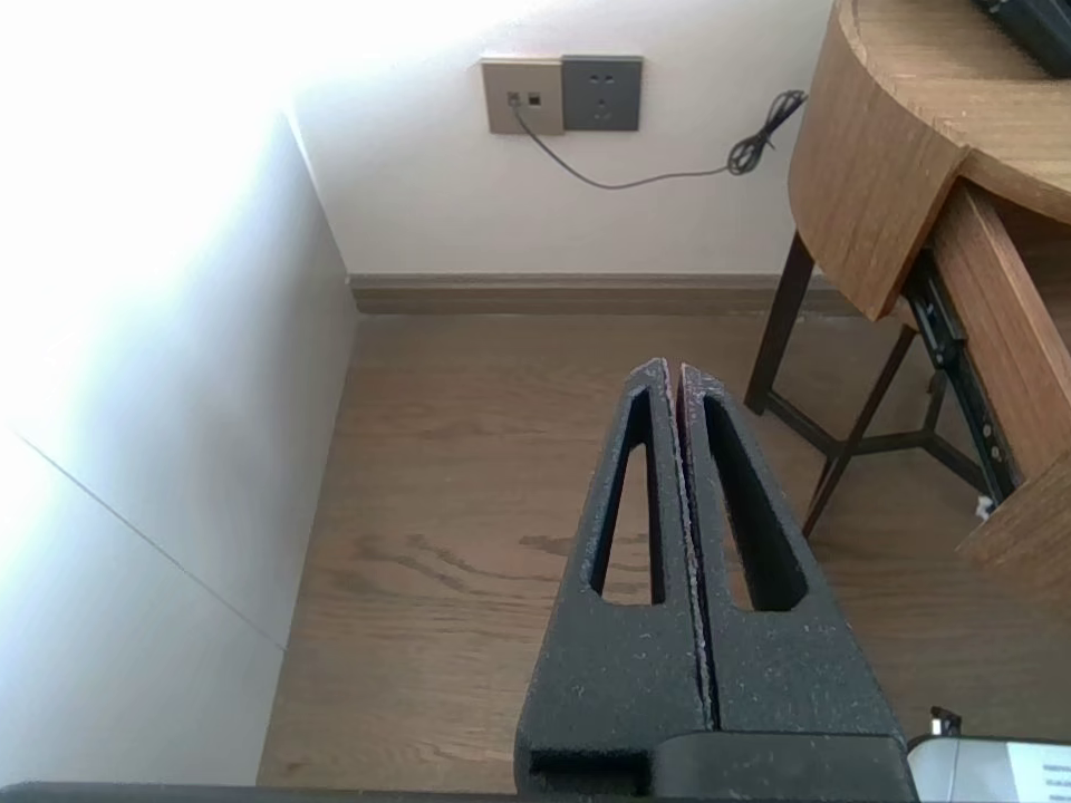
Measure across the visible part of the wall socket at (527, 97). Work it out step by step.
Real span ≈ 8.6 cm
Opposite edges: (485, 97), (562, 97)
Span in pixels = 562 − 485 = 77 px
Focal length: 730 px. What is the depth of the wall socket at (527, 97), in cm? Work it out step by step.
Distance from the camera = focal length × real span ÷ span in pixels = 730 × 8.6 ÷ 77 = 81.5 cm
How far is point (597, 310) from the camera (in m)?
1.106
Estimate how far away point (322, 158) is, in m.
0.878
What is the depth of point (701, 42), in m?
0.765
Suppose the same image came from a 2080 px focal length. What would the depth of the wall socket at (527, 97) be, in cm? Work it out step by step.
Distance from the camera = focal length × real span ÷ span in pixels = 2080 × 8.6 ÷ 77 = 232.3 cm
